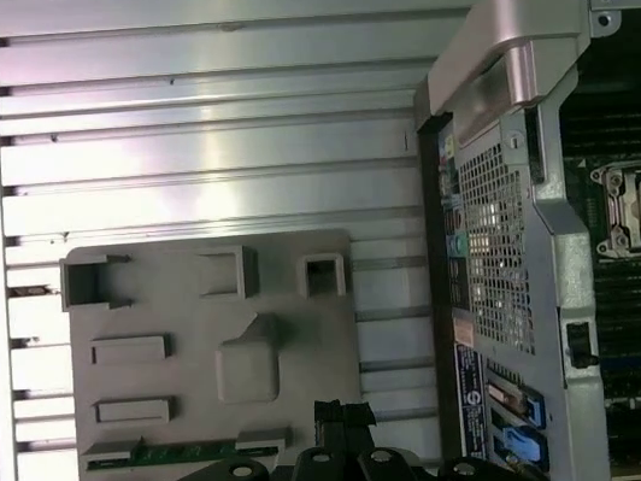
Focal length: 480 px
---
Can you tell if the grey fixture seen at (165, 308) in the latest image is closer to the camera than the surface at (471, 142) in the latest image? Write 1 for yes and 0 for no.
0
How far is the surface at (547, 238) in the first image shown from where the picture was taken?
0.212 metres
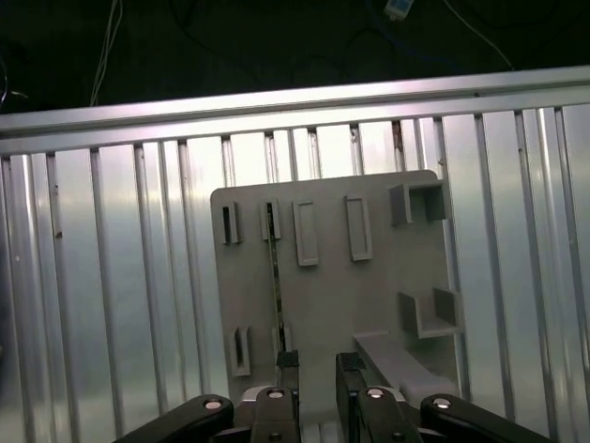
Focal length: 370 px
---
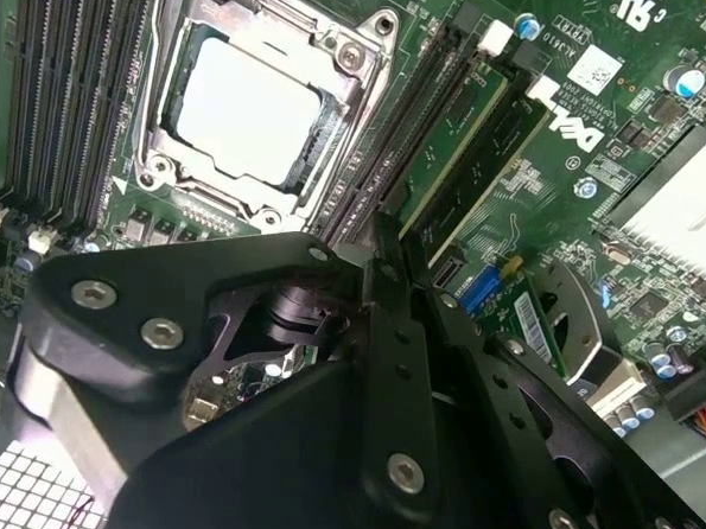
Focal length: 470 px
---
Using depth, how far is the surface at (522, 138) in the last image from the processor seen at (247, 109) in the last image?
0.091 metres
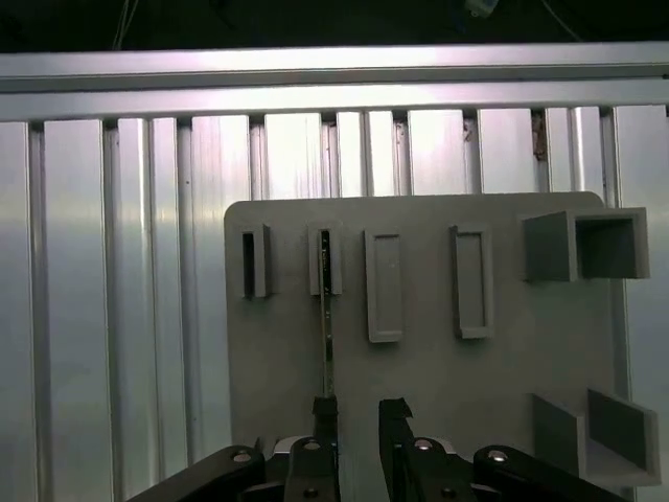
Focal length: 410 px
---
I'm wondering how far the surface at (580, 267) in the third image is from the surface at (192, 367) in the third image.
0.171 metres
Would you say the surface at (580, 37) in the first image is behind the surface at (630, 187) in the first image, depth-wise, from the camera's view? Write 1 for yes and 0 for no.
0
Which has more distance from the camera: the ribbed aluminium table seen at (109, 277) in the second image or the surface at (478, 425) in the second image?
the ribbed aluminium table seen at (109, 277) in the second image
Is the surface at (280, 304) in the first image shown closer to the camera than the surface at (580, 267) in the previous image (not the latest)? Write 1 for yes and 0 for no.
0
